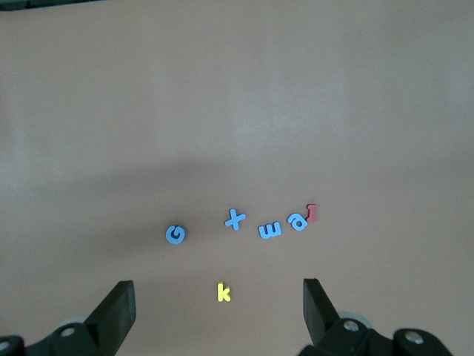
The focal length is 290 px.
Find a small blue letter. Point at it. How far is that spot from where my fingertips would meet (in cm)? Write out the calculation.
Where the fingertips would meet: at (219, 283), depth ≈ 16.4 cm
Small blue letter: at (175, 233), depth ≈ 49.6 cm
Forward = object depth - fingertip depth = 49.6 - 16.4 = 33.2 cm
Right of the fingertips ≈ -9.9 cm
Down from the fingertips ≈ 3.4 cm
Straight-line distance = sqrt(forward^2 + right^2 + down^2) = sqrt(33.2^2 + (-9.9)^2 + 3.4^2) = 34.8 cm
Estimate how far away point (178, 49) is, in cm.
46.9
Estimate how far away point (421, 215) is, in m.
0.53
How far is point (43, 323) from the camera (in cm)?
50.4
